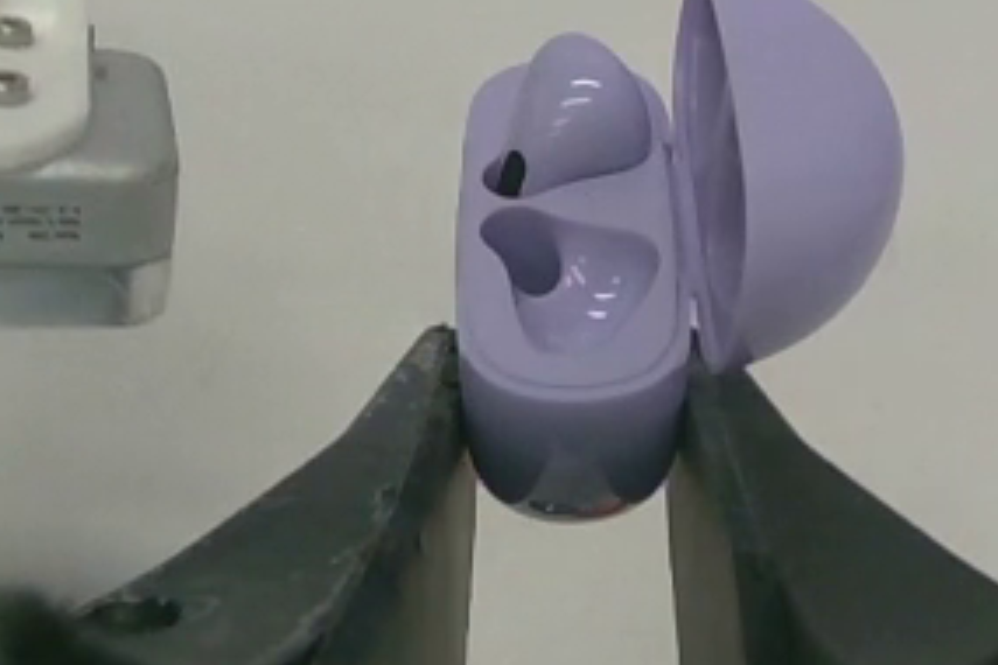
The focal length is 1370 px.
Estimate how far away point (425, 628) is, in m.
0.095
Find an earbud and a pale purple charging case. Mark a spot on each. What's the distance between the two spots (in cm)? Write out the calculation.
Earbud: at (579, 124), depth: about 13.1 cm
Pale purple charging case: at (751, 225), depth: about 10.7 cm
Gap in the image plane: about 1.6 cm
Depth gap = 13.1 - 10.7 = 2.4 cm
Distance = sqrt(gap in the image plane^2 + depth gap^2) = sqrt(1.6^2 + 2.4^2) = 2.9 cm
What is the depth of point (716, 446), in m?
0.110
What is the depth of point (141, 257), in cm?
17.3
